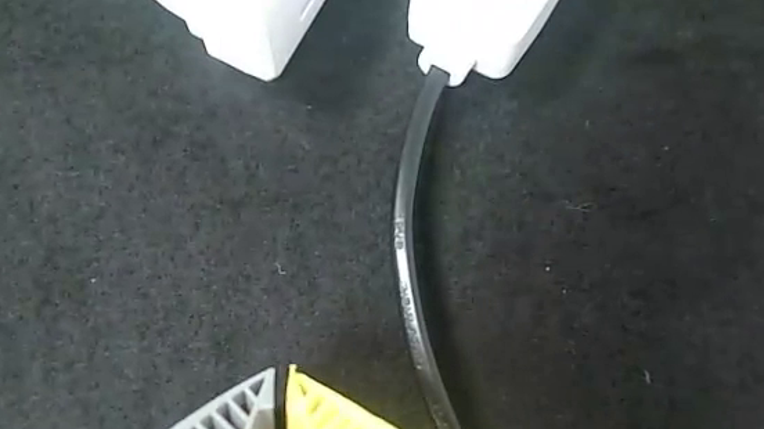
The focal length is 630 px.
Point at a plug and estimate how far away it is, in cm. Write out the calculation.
Location: (476, 17)
Edge pixels: (408, 25), (543, 25)
Span in the image = 543 − 408 = 135 px
True span ≈ 3.2 cm
Depth = focal length × true span ÷ span in the image = 630 × 3.2 ÷ 135 = 14.9 cm
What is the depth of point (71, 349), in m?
0.152
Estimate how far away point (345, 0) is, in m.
0.162
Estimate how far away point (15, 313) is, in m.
0.155
